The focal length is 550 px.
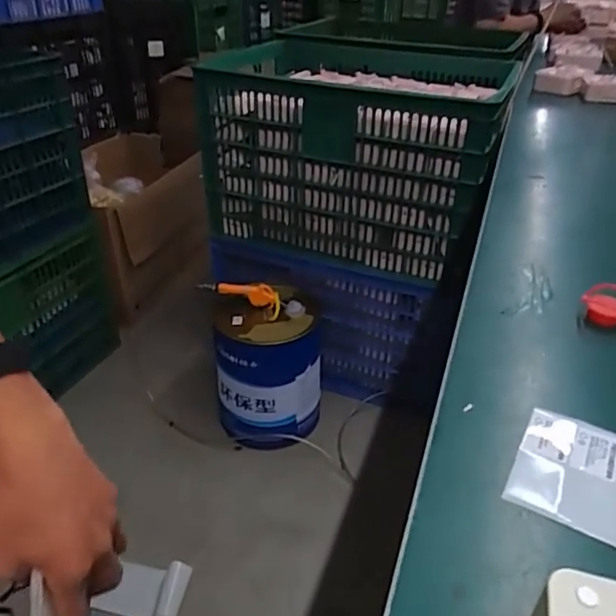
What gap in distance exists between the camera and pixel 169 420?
51.50 inches

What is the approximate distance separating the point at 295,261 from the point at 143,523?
62.9 centimetres

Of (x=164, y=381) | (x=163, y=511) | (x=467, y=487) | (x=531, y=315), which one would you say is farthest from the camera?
(x=164, y=381)

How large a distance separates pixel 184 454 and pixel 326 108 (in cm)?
79.8

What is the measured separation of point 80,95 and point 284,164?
2.790 ft

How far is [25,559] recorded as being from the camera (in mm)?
359

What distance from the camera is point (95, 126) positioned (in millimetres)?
1737

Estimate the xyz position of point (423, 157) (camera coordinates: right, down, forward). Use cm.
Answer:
(22.0, -28.6, 103.8)

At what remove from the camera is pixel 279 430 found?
48.32 inches

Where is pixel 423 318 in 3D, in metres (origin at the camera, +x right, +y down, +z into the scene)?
(0.260, 0.024, 1.233)

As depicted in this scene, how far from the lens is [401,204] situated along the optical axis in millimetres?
1101

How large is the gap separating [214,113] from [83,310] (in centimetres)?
63.2

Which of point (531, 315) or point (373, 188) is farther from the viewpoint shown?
point (373, 188)

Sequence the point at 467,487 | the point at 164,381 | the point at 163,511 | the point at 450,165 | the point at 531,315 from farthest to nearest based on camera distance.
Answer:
1. the point at 164,381
2. the point at 163,511
3. the point at 450,165
4. the point at 531,315
5. the point at 467,487

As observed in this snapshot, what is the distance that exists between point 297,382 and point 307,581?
0.38 metres

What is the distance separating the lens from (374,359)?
52.43 inches

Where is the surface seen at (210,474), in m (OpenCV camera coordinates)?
(-0.210, 0.357, 1.203)

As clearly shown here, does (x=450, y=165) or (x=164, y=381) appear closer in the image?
(x=450, y=165)

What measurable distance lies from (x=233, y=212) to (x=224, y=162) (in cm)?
11.6

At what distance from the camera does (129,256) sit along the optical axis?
4.813 feet

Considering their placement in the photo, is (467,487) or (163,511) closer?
(467,487)

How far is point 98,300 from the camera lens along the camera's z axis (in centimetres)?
145.4

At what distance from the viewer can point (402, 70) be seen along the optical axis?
50.70 inches
